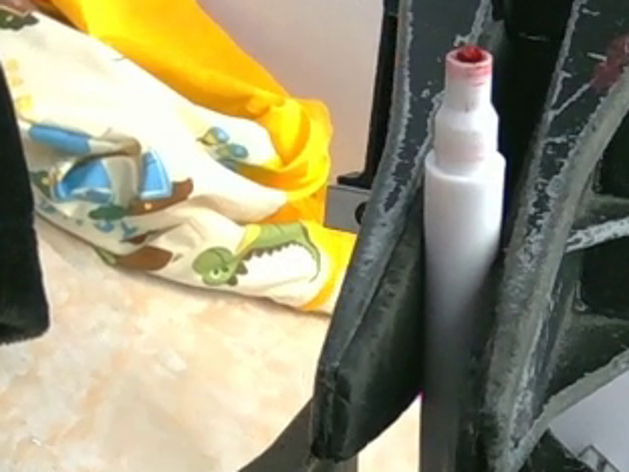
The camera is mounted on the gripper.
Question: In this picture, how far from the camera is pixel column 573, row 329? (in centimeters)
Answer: Maybe 13.4 centimeters.

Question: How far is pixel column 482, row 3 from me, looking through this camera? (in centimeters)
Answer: Looks like 12.2 centimeters.

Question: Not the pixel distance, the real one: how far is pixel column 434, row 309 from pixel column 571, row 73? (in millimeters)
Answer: It comes to 37 millimeters.

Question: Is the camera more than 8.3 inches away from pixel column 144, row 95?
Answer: Yes.

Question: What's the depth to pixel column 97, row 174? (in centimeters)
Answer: About 48.3 centimeters from the camera.

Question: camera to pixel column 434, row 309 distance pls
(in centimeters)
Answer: Maybe 10.1 centimeters.

